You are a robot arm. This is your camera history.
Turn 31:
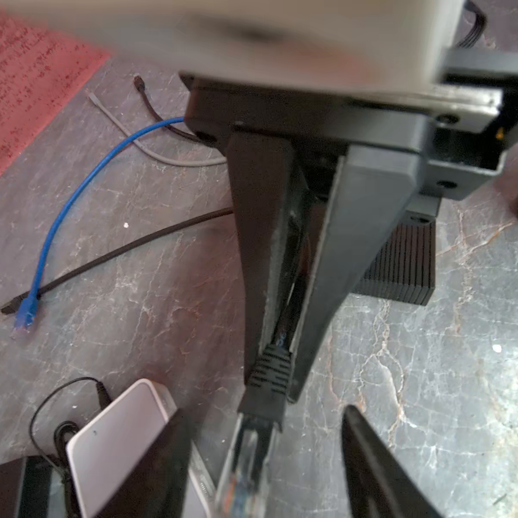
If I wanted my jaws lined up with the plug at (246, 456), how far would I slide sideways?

0.5 cm to the left

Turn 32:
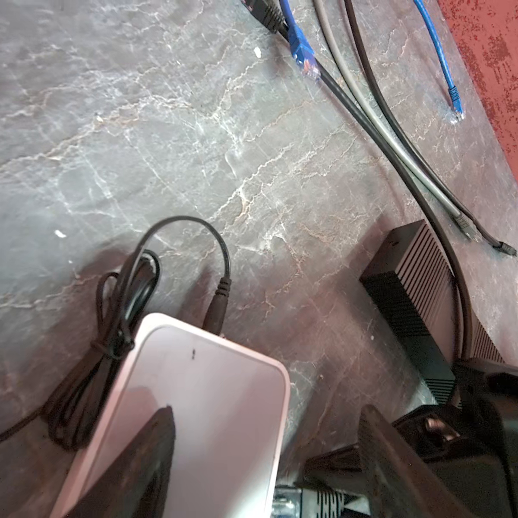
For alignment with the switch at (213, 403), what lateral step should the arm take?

1.8 cm to the left

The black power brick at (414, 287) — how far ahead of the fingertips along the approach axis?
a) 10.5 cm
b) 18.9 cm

a

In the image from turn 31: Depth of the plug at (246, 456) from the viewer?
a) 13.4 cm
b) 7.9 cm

b

